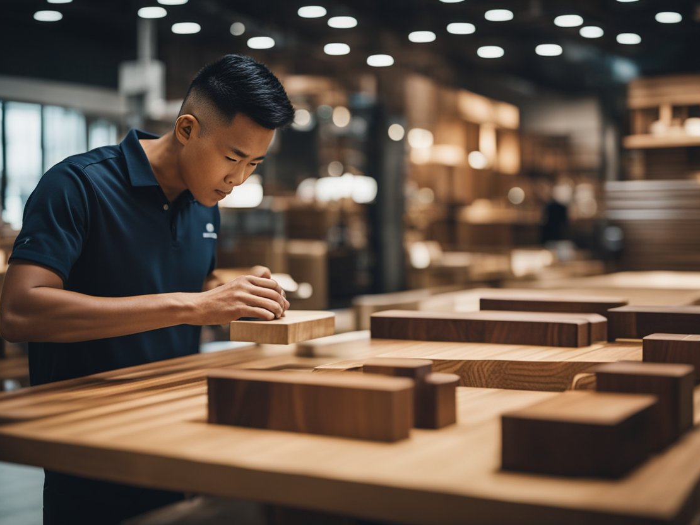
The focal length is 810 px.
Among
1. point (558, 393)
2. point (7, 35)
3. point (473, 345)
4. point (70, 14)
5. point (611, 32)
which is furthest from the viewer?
point (7, 35)

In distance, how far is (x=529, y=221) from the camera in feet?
38.5

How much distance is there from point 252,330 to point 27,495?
302 centimetres

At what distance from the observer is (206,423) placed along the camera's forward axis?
3.42 feet

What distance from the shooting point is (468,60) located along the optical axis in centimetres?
1176

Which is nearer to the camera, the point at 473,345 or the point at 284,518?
the point at 284,518

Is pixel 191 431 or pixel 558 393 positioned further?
pixel 558 393

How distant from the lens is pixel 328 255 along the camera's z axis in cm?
1047

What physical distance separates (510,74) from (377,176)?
5320mm

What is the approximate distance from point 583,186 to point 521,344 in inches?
511

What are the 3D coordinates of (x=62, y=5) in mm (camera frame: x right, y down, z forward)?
(-1707, -1526, 4820)

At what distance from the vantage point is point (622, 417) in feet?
2.65

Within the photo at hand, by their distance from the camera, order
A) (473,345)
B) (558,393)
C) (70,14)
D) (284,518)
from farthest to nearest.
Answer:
(70,14) → (473,345) → (558,393) → (284,518)

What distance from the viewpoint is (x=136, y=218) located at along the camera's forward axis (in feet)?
5.70

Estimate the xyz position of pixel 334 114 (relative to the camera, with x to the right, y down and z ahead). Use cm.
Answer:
(-25, -240, 1310)

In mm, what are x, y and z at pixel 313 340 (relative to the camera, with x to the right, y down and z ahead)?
(-72, 154, 1595)

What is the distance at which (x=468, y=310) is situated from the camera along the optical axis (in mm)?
2298

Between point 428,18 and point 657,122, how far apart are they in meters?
2.72

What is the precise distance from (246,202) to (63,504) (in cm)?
787

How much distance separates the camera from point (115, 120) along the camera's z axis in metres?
13.2

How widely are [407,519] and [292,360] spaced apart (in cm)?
80

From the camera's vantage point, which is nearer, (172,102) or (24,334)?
(24,334)

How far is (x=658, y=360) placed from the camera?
1.27m
